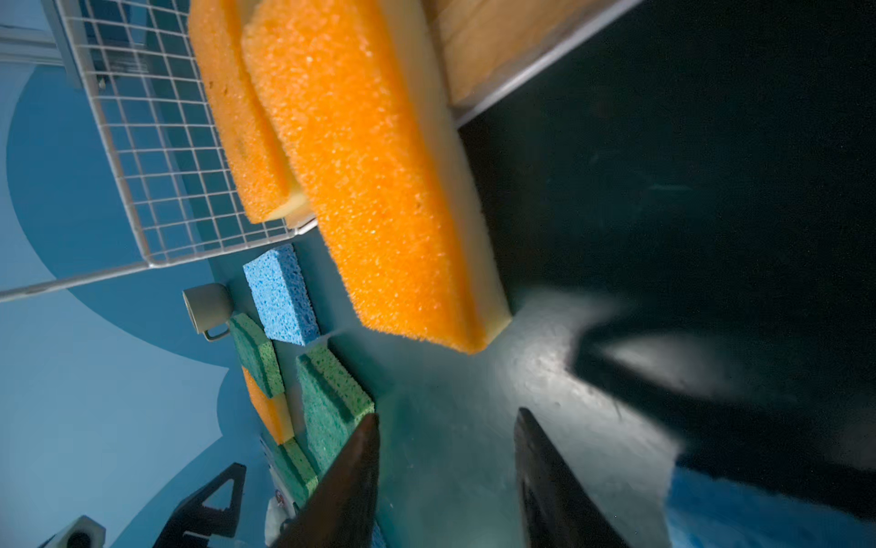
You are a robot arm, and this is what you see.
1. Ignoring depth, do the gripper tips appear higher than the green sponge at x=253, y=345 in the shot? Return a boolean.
False
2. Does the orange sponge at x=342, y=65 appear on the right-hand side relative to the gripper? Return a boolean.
False
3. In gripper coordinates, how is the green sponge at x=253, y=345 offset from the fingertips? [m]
0.216 meters left, then 0.153 meters down, then 0.214 meters forward
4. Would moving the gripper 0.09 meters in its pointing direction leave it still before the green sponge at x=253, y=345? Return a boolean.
True
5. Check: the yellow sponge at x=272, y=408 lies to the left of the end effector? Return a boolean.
True
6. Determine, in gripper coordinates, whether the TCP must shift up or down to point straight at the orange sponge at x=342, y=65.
Up
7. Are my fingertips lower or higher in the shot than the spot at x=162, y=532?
Higher
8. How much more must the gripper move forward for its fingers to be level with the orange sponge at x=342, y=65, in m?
About 0.033 meters
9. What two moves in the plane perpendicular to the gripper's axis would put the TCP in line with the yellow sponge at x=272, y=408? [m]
0.211 meters left, then 0.240 meters down
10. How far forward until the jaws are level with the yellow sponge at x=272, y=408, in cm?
About 20.4 centimeters
